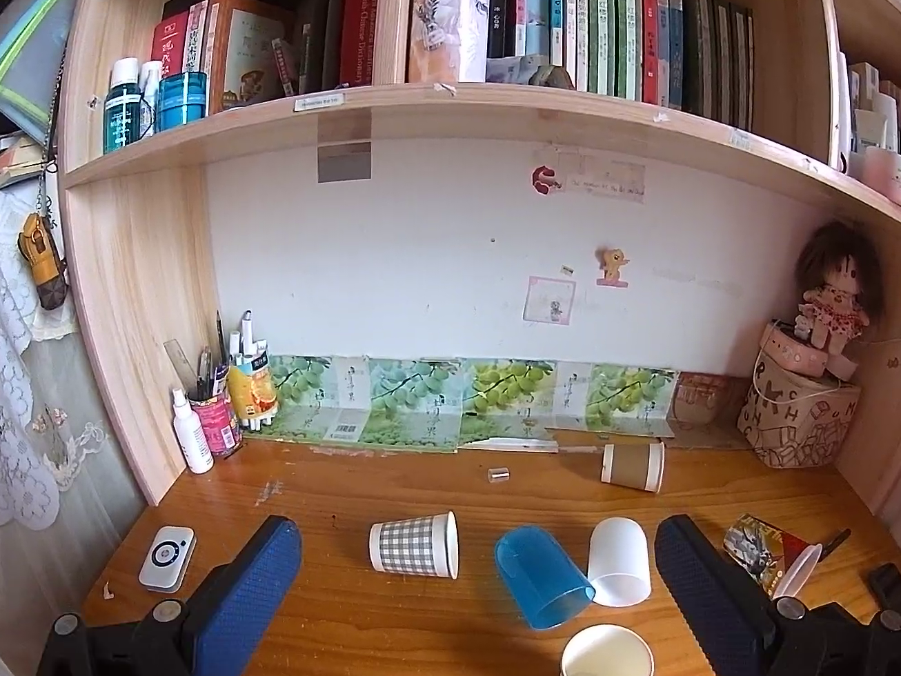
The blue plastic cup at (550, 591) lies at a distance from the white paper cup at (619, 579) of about 8.2 centimeters.
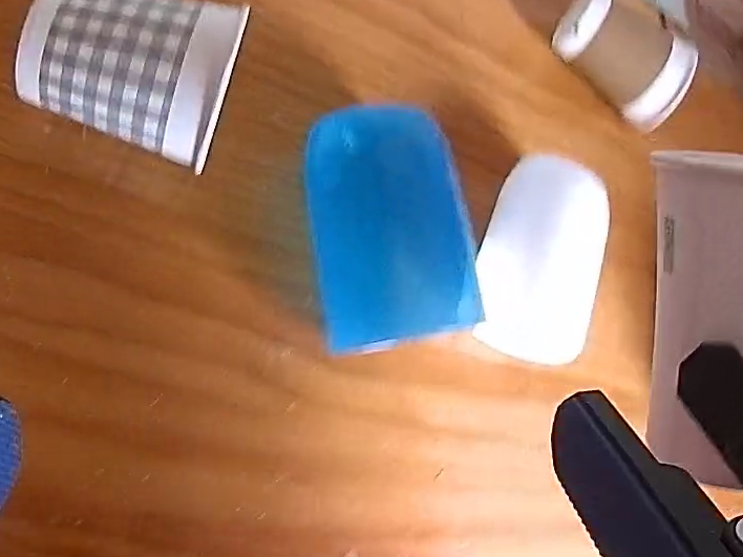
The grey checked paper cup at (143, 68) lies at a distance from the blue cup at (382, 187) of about 10.7 centimeters.
